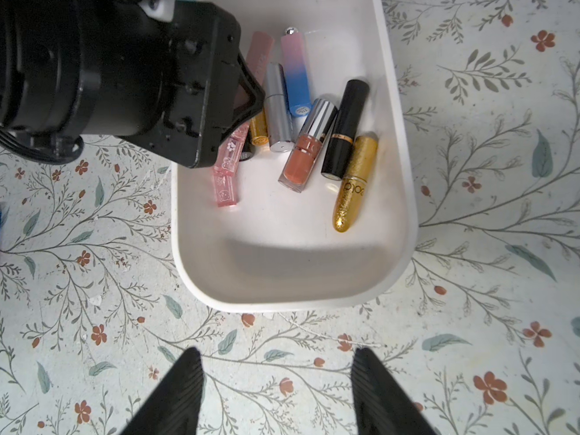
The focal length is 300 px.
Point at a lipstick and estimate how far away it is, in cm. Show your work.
Location: (321, 116)
Edges: (289, 188), (328, 101)
Size in the image = √((328 − 289)² + (188 − 101)²) = 95 px
Physical size ≈ 7.8 cm
Distance = focal length × physical size ÷ size in the image = 300 × 7.8 ÷ 95 = 24.6 cm
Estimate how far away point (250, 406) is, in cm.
24.3
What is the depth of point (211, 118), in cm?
13.8
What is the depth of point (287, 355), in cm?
24.4
